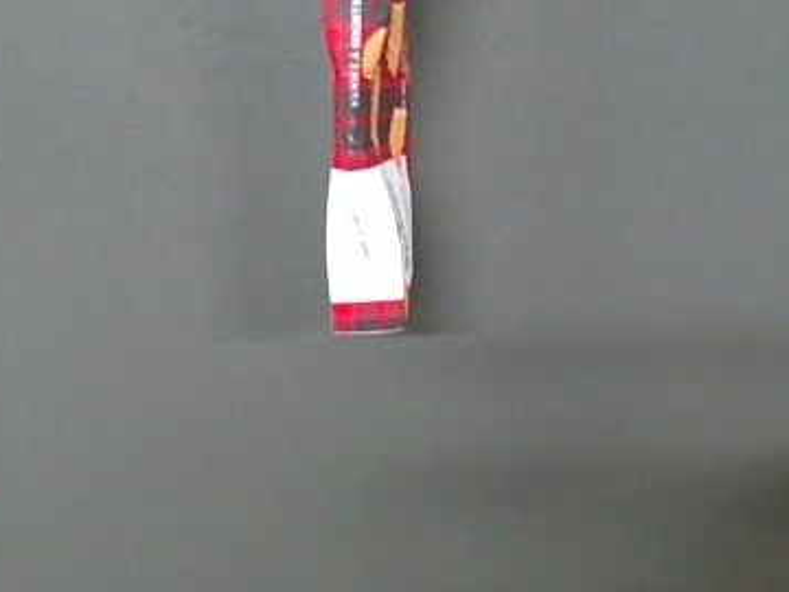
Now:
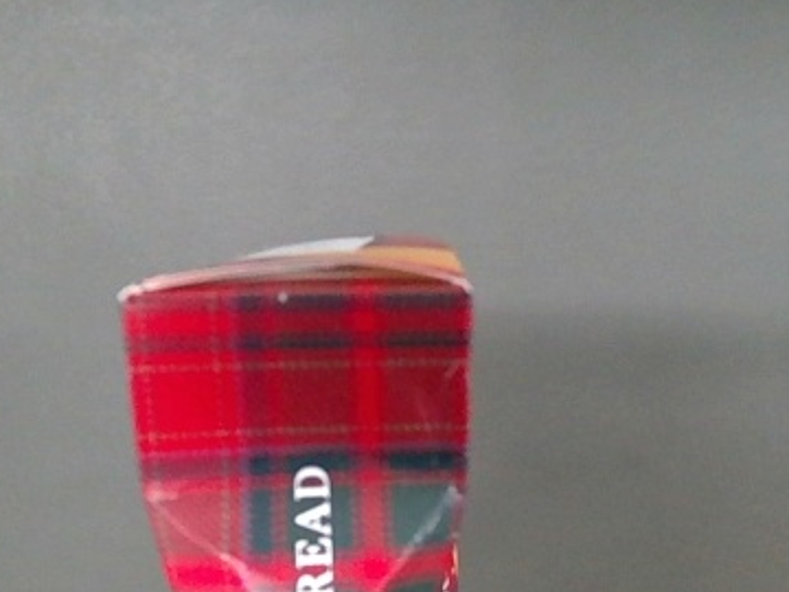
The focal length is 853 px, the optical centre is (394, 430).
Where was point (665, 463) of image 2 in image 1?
[691, 219]
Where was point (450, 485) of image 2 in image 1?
moved
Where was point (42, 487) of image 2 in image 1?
[138, 230]
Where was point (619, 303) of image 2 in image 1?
[653, 62]
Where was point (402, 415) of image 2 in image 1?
moved
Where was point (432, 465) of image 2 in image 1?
moved
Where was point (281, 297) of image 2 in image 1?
moved
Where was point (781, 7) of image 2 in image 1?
out of view
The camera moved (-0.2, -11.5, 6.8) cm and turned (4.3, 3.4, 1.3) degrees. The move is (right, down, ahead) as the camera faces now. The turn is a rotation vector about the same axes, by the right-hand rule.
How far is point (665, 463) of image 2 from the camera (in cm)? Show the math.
In image 1: (691, 219)
Lens distortion: small
With the camera's turn undone = (691, 219) rotated by (-4.3, -3.4, -1.3) degrees = (627, 283)
Parallax in y = 283 − 463 = -180 px
Pixels from centre = 283 − 430 = -147 px
Depth = (focal length × move down − pixels from centre × move ahead) ÷ parallax = (853 × (-11.5) − (-147) × 6.8) ÷ (-180) = (-9809.5 − (-999.6)) ÷ (-180) = -8809.9 ÷ (-180) = 48.9 cm
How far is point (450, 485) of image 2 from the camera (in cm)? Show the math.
In image 1: it moved, so can't triangulate
Depth ≈ 10.1 cm
